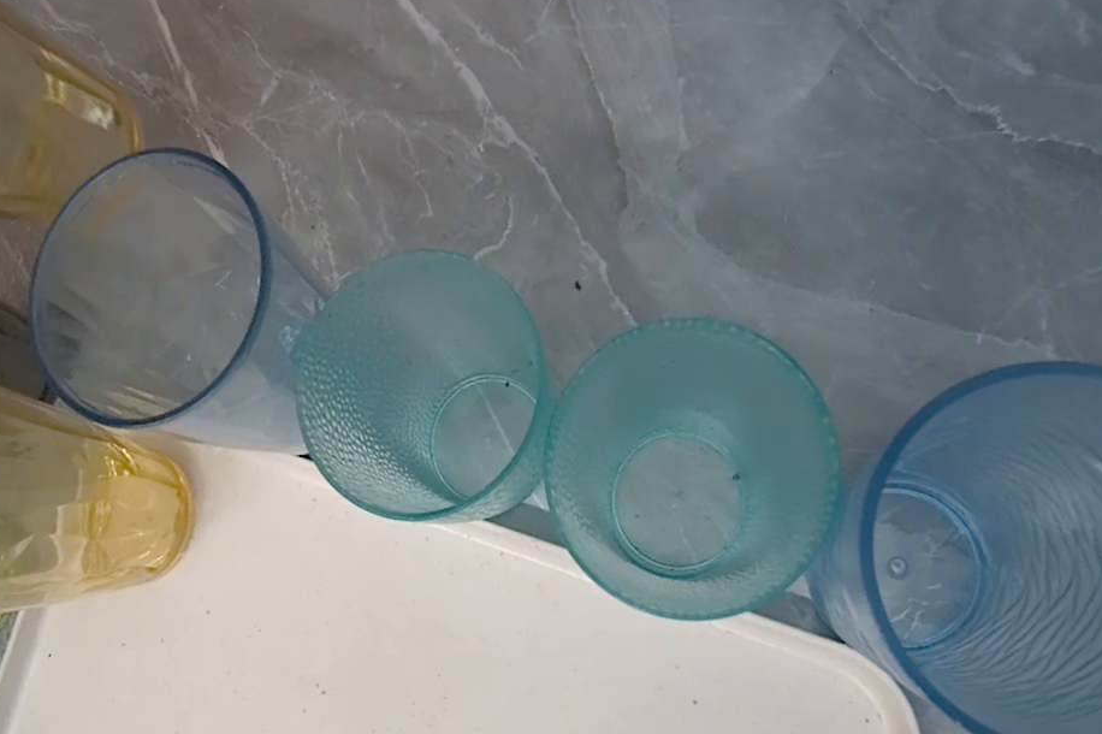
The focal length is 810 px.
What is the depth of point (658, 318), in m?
0.349
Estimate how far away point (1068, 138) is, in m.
0.320
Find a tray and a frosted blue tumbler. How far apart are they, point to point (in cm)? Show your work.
Tray: at (366, 692), depth ≈ 35.1 cm
Frosted blue tumbler: at (694, 462), depth ≈ 33.4 cm
Offset in the image plane ≈ 16.6 cm
Depth offset = 35.1 − 33.4 = 1.7 cm
Distance = √(offset in the image plane² + depth offset²) = √(16.6² + 1.7²) = 16.7 cm
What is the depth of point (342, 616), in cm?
35.9
